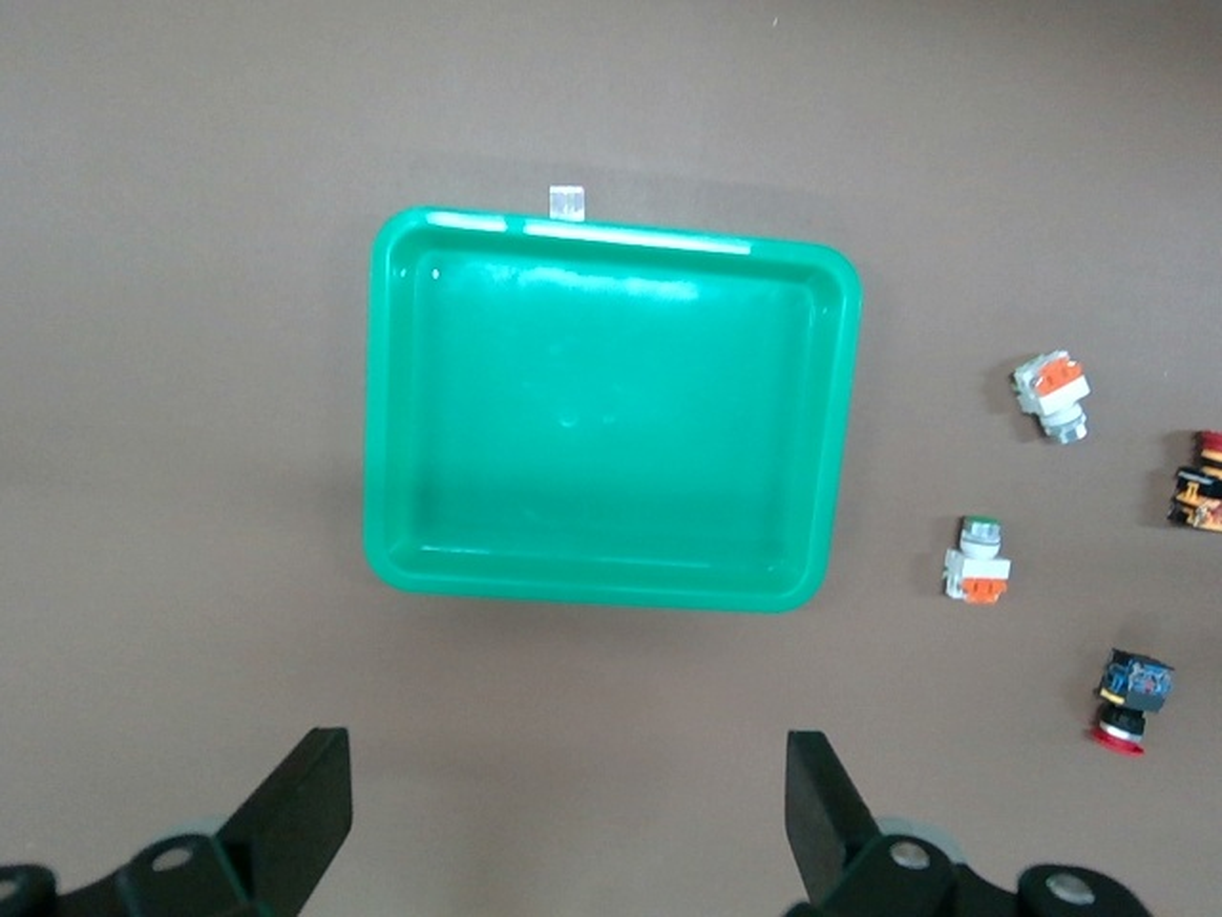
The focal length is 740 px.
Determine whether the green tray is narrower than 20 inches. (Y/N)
Y
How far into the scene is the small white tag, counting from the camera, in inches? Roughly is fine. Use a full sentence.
Relative to the camera, the small white tag sits at a depth of 20 inches.
